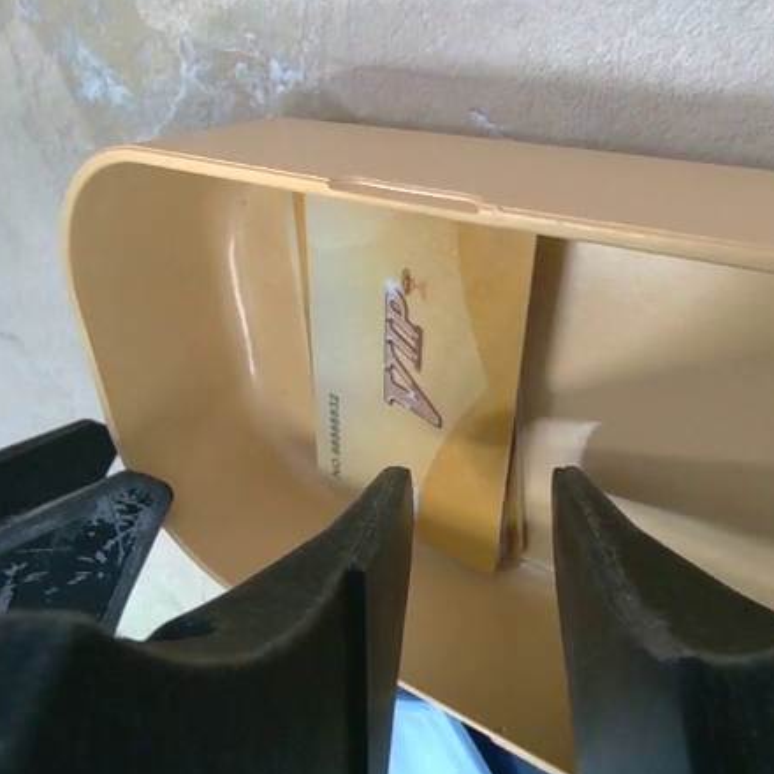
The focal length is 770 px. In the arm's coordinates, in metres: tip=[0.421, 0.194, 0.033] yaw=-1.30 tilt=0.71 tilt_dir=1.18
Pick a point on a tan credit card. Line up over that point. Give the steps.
Tan credit card: at (421, 278)
Where the gripper would land: (504, 459)
Gap right in the image ≈ -0.018 m
Gap up in the image ≈ 0.036 m
Image right, in the arm's axes = (cos(yaw), sin(yaw)) = (cos(-1.30), sin(-1.30)) = (0.267, -0.964)
Image up, in the arm's axes = (-sin(yaw), cos(yaw)) = (0.964, 0.267)
Move = gap right × image right + gap up × image up = -0.018 × (0.267, -0.964) + 0.036 × (0.964, 0.267) = (0.030, 0.027) m
Target = tip + move = (0.421, 0.194) + (0.030, 0.027) = (0.451, 0.221) m
Distance to move = √(0.030² + 0.027²) = 0.040 m
Lined up before moving (within 0.02 m)? 0.040 ≥ 0.02, so no
